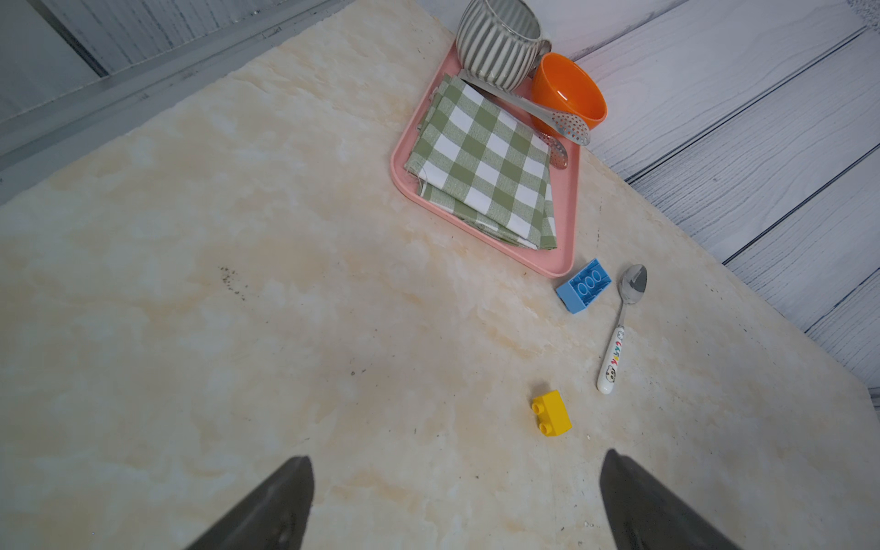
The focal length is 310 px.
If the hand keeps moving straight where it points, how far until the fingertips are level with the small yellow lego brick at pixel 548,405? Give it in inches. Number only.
5.2
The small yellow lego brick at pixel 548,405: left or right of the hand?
right
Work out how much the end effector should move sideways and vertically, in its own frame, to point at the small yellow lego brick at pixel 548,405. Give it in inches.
right 3.3 and down 4.4
